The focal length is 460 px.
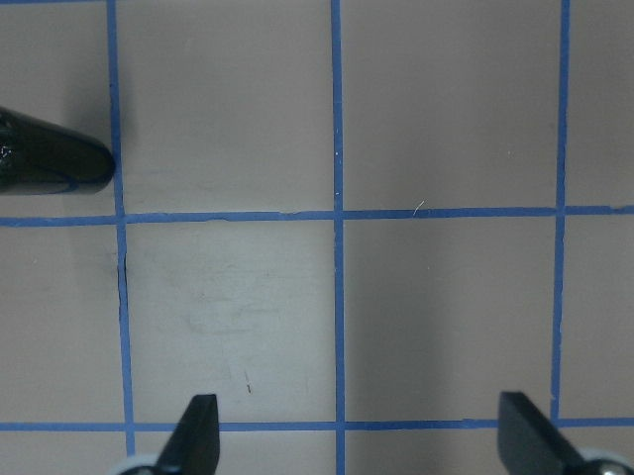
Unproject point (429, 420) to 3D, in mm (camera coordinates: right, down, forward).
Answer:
(122, 207, 517)

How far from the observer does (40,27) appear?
1.619ft

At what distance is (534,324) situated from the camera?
0.51 meters

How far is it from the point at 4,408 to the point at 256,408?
29.2 cm

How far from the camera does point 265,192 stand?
502mm

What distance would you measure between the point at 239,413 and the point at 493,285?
1.048 feet

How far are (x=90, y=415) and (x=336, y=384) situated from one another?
284 mm

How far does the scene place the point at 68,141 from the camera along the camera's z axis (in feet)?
1.40

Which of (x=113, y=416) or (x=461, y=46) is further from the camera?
(x=113, y=416)

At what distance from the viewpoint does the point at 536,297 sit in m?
0.50

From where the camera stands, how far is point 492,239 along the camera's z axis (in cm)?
50.1

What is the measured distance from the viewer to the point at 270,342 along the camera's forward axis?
514 millimetres

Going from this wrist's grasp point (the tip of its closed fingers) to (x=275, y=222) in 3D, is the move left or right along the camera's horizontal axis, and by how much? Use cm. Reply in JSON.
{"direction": "left", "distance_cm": 6.2}

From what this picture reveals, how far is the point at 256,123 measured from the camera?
49.7cm

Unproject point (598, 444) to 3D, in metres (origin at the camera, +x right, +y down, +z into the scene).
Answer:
(0.313, 0.236, 0.515)

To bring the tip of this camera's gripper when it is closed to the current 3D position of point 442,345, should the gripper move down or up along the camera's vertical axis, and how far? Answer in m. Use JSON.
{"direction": "down", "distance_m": 0.063}

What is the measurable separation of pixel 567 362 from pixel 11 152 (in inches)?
22.58

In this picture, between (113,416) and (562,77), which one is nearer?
(562,77)

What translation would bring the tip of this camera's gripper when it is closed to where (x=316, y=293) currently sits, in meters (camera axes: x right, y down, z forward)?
(-0.018, 0.004, 0.349)

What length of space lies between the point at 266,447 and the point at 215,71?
42.4 cm

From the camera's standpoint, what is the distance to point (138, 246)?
50.9cm

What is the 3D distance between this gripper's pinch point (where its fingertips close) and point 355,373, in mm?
368

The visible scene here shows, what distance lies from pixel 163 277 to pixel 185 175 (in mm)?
116

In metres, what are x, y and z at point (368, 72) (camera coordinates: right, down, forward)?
(0.050, -0.176, 0.490)
